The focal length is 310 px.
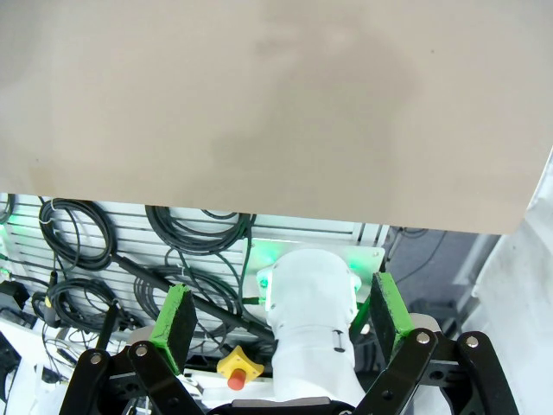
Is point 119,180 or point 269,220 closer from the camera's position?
point 119,180

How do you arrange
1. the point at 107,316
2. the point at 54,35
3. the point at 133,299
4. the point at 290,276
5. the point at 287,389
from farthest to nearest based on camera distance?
the point at 133,299, the point at 107,316, the point at 290,276, the point at 287,389, the point at 54,35

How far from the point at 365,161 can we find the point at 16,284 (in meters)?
0.892

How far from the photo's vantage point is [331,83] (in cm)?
24.3

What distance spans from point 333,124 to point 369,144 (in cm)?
3.9

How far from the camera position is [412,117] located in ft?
0.833

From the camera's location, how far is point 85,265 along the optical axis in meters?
0.557

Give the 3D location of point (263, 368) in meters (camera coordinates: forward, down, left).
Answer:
(0.693, 0.368, 0.032)

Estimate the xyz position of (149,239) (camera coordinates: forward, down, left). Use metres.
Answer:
(0.537, 0.043, 0.233)

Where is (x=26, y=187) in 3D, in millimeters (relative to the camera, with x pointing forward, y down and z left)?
(314, -37, 326)

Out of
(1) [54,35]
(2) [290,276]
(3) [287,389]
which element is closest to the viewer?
(1) [54,35]

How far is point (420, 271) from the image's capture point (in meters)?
1.590

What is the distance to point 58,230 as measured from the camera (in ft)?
1.764

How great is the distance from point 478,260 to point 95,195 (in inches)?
71.40

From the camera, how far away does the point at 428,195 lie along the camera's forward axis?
298 mm

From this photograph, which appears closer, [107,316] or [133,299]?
[107,316]

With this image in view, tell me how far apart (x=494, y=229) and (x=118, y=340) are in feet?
2.832

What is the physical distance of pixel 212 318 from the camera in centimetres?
65.2

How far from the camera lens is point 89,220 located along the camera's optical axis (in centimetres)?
51.9

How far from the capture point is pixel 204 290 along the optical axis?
0.590 meters

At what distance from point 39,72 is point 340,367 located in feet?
1.620

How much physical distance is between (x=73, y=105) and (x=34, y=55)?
0.259 ft

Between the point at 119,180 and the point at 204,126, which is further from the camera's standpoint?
the point at 119,180
